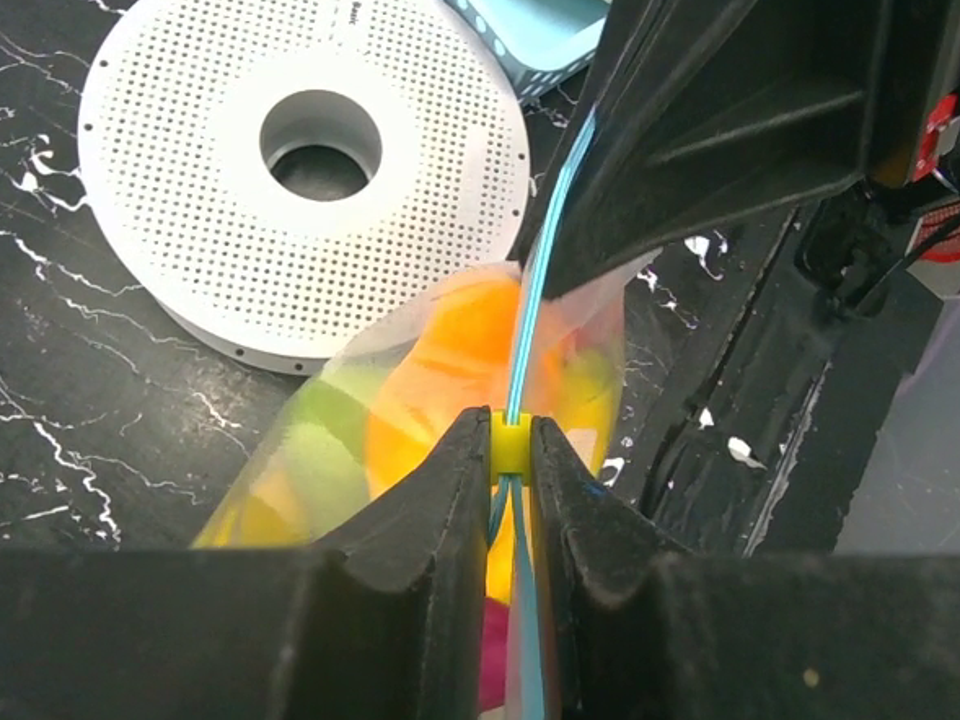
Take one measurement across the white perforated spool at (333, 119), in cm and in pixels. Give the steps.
Physical span ~ 19.5 cm
Opposite edges: (116, 251), (475, 34)
Apparent span = sqrt((475 - 116)**2 + (251 - 34)**2) = 419 px
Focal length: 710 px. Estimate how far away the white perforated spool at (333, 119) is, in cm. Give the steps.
Depth = focal length * physical span / apparent span = 710 * 19.5 / 419 = 33.0 cm
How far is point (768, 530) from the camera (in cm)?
42.9
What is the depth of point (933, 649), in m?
0.030
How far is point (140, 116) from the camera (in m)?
0.300
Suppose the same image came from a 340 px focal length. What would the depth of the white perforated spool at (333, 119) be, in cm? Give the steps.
Depth = focal length * physical span / apparent span = 340 * 19.5 / 419 = 15.8 cm
